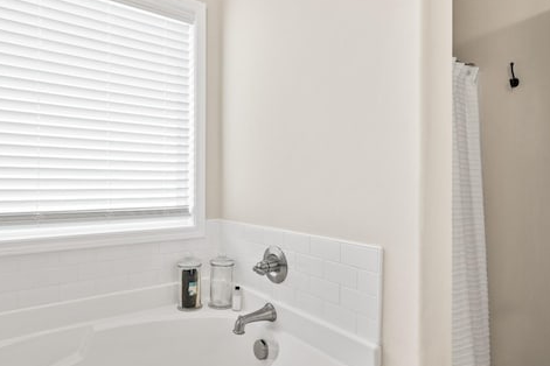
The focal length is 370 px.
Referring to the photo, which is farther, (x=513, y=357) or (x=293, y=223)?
(x=513, y=357)

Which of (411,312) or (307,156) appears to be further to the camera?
(307,156)

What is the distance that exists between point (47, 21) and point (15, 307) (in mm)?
1123

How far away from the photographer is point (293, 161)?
59.8 inches

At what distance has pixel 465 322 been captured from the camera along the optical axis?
211cm

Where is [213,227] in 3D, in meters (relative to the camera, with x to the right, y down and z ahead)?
(-0.33, 0.23, 1.90)

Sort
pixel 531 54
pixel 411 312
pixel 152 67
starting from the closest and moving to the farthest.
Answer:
pixel 411 312 → pixel 152 67 → pixel 531 54

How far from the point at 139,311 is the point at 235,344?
0.46 m

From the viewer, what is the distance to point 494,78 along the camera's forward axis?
2422 mm

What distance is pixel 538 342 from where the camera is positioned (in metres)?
2.24

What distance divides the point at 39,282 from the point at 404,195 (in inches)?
53.7

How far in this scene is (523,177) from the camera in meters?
2.32

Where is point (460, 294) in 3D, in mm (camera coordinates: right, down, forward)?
(988, 602, 2106)

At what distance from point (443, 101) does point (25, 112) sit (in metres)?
1.49

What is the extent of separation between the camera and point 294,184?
1.51 metres

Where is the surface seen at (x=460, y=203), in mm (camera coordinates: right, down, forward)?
(1020, 114, 2176)

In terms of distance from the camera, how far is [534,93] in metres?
2.28

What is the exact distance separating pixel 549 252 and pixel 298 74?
179 centimetres

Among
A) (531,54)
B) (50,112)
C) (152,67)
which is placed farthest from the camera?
(531,54)

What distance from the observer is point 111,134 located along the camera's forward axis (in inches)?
61.9

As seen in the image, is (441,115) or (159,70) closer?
(441,115)

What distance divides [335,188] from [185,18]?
1.14 meters

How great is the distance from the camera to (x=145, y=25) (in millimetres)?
1669
